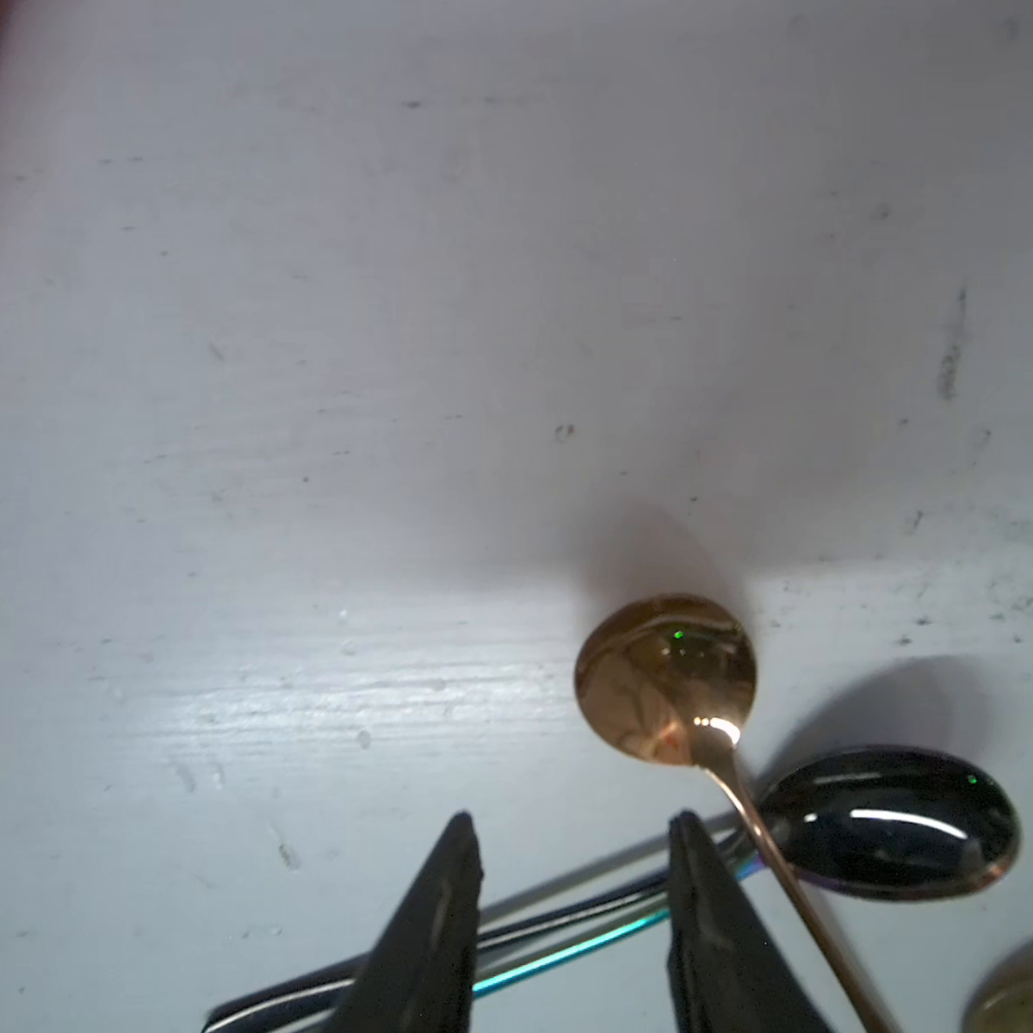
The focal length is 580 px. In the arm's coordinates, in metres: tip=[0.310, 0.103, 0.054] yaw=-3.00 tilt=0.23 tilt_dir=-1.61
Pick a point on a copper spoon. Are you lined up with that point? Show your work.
Copper spoon: at (667, 686)
Going straight down, the gripper lands at: (558, 698)
Gap right in the picture ≈ 0.022 m
Gap up in the picture ≈ 0.009 m
Picture right, in the arm's axes = (cos(yaw), sin(yaw)) = (cos(-3.00), sin(-3.00)) = (-0.990, -0.141)
Picture up, in the arm's axes = (-sin(yaw), cos(yaw)) = (0.141, -0.990)
Move = gap right × picture right + gap up × picture up = 0.022 × (-0.990, -0.141) + 0.009 × (0.141, -0.990) = (-0.021, -0.012) m
New position = tip + move = (0.310, 0.103) + (-0.021, -0.012) = (0.289, 0.091) m
Distance to move = √((-0.021)² + (-0.012)²) = 0.024 m
Lined up (within 0.02 m)? 0.024 ≥ 0.02, so no
